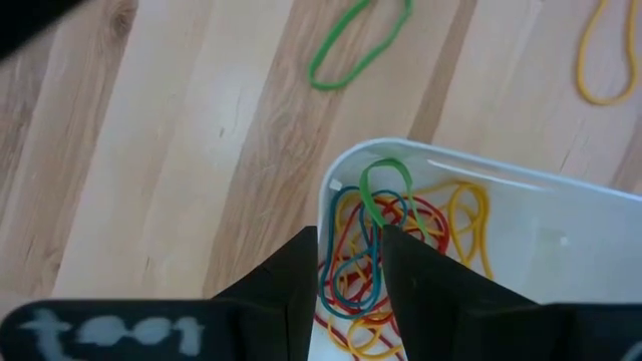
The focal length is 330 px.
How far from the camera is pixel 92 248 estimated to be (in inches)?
8.10

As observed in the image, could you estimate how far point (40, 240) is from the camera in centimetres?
20.7

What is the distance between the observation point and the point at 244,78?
0.193 metres

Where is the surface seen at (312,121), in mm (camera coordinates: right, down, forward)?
(-6, -37, 193)

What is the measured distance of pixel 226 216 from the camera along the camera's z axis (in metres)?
0.200

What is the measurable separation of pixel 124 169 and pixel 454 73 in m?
0.208

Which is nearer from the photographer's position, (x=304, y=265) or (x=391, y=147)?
(x=304, y=265)

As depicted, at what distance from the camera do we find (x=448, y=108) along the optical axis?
0.621ft

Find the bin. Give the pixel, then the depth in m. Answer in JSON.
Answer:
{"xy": [522, 241], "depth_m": 0.191}

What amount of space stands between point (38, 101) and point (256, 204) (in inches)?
5.88

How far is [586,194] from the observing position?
190 millimetres

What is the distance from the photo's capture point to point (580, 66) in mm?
183

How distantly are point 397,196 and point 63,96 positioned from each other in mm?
212

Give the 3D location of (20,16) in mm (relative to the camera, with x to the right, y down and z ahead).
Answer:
(-183, -101, 195)

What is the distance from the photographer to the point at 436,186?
0.189m

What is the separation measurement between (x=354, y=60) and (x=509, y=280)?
16.0 cm

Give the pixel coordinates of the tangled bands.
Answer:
[376,252]

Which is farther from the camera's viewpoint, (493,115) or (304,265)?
(493,115)

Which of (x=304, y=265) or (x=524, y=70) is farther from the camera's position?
(x=524, y=70)
